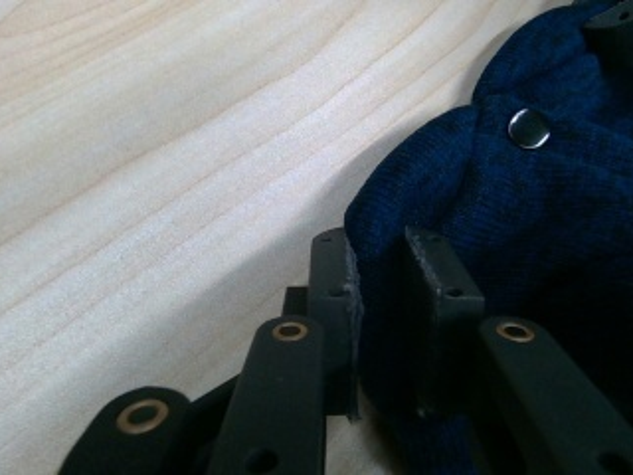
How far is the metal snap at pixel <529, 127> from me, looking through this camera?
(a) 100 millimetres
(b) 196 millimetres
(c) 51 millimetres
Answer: a
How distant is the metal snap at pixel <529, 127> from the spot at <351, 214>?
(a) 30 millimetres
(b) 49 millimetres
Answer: b
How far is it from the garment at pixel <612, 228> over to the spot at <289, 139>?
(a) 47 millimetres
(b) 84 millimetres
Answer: b
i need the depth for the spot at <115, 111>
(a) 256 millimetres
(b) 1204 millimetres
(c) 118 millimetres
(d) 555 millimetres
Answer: c
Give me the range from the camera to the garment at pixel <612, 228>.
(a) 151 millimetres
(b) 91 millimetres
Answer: b
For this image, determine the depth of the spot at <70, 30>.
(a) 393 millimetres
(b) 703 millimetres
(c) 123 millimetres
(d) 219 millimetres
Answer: c
